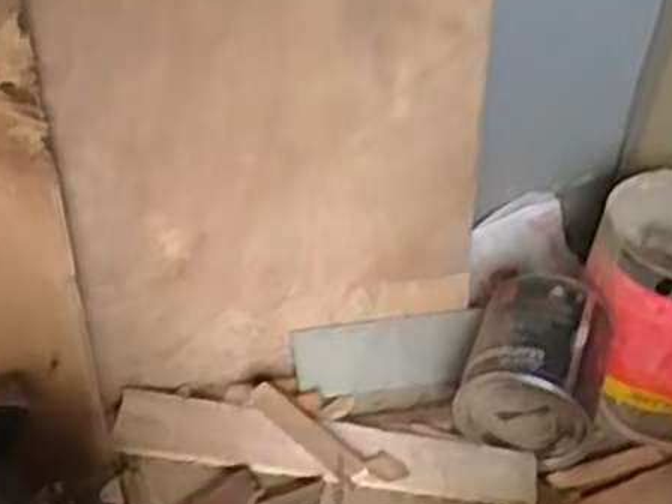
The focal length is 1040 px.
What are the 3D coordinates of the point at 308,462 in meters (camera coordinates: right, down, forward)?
(-0.023, 0.175, 0.865)

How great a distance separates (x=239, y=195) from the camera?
2.875 feet

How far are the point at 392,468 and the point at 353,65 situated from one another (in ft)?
1.10

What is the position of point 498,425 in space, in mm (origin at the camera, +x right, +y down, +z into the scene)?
(134, 144, 885)

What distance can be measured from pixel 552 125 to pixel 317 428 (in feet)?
1.30

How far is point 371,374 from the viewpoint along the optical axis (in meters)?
0.96

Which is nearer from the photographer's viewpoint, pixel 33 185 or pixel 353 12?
pixel 33 185

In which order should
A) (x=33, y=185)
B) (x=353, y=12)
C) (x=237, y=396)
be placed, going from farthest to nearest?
1. (x=237, y=396)
2. (x=353, y=12)
3. (x=33, y=185)

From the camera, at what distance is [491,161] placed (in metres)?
1.05

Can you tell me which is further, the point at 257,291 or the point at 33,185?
the point at 257,291

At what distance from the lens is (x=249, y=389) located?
3.036 ft

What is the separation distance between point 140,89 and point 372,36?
0.641ft

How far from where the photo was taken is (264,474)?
2.818 feet

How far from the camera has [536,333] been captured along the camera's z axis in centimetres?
86.8

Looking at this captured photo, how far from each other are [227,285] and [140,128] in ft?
0.54

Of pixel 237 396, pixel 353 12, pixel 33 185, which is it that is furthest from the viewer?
pixel 237 396

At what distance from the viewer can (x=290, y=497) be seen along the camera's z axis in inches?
32.52

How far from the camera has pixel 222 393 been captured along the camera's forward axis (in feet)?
3.04

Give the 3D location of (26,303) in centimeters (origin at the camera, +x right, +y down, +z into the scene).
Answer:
(-24.3, 4.1, 79.9)

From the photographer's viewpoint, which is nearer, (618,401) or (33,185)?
(33,185)

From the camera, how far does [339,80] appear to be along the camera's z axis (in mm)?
862

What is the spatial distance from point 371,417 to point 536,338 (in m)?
0.16

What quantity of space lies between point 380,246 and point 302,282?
0.254 ft
